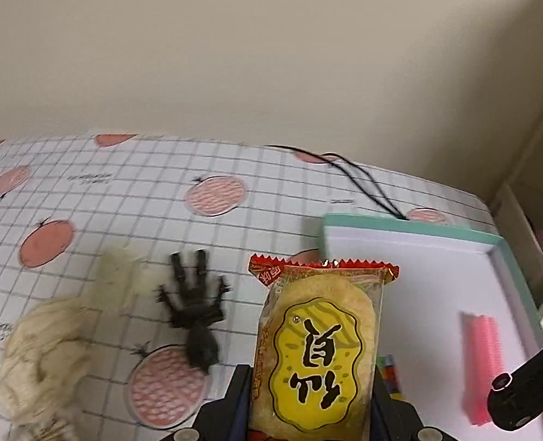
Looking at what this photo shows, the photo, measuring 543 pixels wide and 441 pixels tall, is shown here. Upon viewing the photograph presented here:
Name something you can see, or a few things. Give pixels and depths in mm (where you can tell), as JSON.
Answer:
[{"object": "small multicoloured block", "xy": [391, 378]}, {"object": "teal-rimmed tray", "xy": [520, 291], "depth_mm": 287}, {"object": "pink ribbed strip", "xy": [482, 367], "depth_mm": 226}, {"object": "black toy spider", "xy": [194, 310], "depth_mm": 239}]

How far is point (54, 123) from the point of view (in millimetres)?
510

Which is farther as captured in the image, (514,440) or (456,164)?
(456,164)

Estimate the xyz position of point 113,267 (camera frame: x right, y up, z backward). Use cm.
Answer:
(-12.0, -3.0, -23.1)

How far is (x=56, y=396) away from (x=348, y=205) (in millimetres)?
346

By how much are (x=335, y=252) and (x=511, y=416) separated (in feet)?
0.721

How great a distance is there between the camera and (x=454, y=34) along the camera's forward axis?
363 mm

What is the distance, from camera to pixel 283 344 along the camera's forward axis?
9.7cm

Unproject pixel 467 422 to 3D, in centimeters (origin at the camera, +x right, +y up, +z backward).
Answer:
(16.4, -16.1, -20.5)

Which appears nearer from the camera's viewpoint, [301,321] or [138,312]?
[301,321]

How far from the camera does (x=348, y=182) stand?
41.6 cm

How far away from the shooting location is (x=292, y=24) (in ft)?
1.311

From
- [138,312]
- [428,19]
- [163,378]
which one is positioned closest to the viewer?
[163,378]

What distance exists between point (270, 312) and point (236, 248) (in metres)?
0.216

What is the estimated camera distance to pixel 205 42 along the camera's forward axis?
425mm

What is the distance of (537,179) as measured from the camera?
458 millimetres

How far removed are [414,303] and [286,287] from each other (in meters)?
0.225

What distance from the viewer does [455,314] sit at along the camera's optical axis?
282mm
